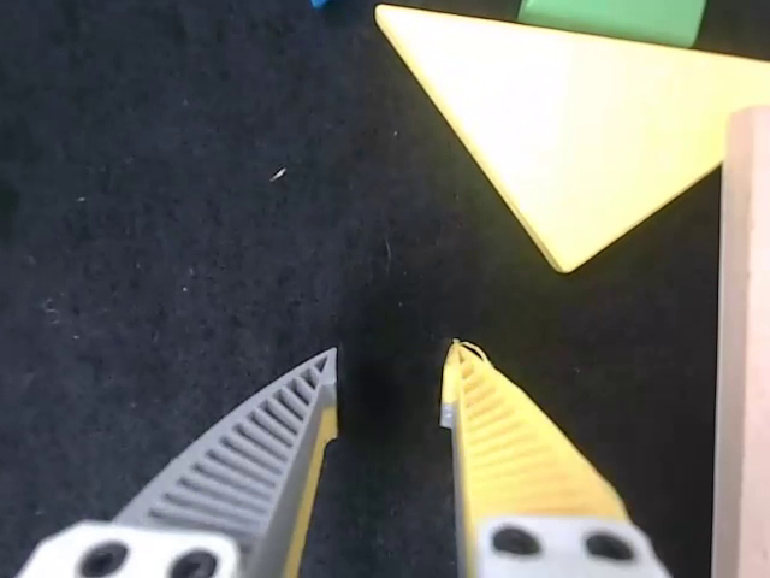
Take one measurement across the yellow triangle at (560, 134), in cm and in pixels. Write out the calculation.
Physical span ~ 4.4 cm
Edges: (543, 253), (576, 34)
Span in the image = sqrt((576 - 543)**2 + (253 - 34)**2) = 221 px
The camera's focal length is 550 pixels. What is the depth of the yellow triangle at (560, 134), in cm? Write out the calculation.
Depth = focal length * physical span / span in the image = 550 * 4.4 / 221 = 11.0 cm
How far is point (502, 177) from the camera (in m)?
0.11
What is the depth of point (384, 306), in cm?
12.7
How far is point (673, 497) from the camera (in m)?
0.13
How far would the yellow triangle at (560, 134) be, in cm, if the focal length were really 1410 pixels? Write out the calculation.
Depth = focal length * physical span / span in the image = 1410 * 4.4 / 221 = 28.1 cm
